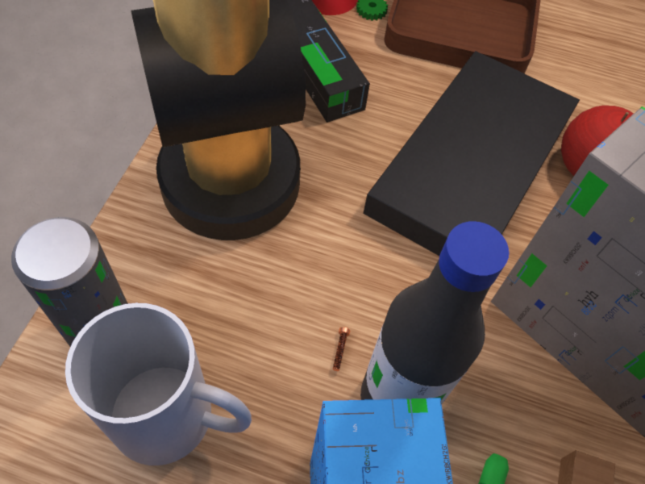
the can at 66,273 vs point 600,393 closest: the can at 66,273
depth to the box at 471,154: 588 mm
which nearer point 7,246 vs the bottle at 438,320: the bottle at 438,320
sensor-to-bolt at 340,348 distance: 508 mm
